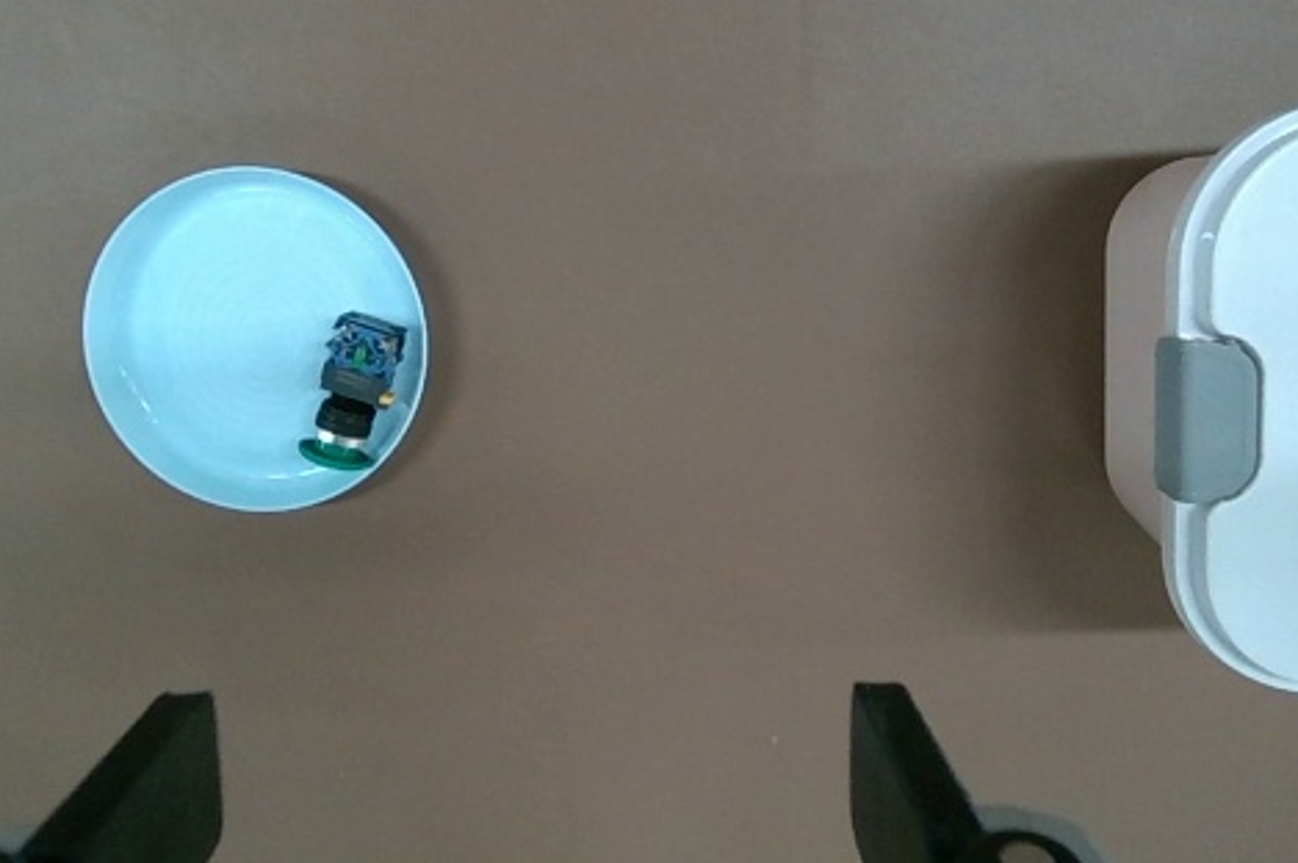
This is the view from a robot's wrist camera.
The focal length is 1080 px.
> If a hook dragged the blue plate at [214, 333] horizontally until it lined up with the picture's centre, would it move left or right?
right
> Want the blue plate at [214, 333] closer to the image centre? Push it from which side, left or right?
left
